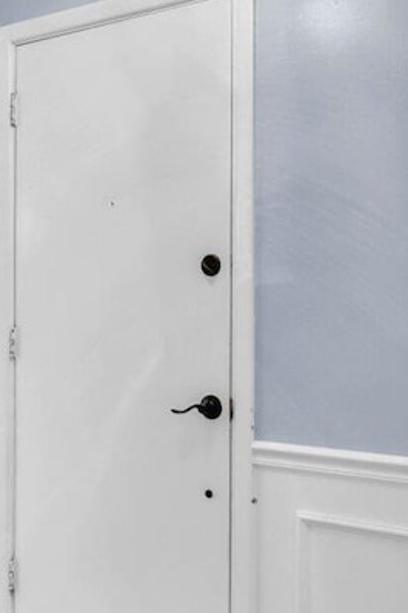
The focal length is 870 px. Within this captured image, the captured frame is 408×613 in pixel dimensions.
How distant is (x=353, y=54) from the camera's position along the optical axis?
2.47 metres

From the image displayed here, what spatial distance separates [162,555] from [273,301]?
2.90 ft

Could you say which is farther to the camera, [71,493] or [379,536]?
[71,493]

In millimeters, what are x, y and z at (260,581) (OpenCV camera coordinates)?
(164, 814, 2580)

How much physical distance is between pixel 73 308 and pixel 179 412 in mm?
535

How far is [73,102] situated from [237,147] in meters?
0.66

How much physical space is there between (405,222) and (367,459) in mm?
647

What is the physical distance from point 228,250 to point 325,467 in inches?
27.3

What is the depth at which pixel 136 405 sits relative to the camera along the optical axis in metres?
2.79

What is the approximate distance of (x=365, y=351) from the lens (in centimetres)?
245

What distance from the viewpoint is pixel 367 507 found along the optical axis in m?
2.43

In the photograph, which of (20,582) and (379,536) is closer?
(379,536)

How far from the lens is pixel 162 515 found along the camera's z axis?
274 centimetres

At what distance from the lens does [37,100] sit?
3.01 m

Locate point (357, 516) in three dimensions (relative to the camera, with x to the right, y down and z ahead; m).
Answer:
(0.42, 0.58, 2.44)

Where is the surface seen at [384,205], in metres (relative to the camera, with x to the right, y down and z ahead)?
(0.48, -0.27, 2.42)

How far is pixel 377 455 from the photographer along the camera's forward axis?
2410mm

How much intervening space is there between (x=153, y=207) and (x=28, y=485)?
110 centimetres

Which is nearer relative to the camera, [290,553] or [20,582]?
[290,553]

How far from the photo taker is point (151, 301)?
2.76 m

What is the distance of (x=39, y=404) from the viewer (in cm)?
300
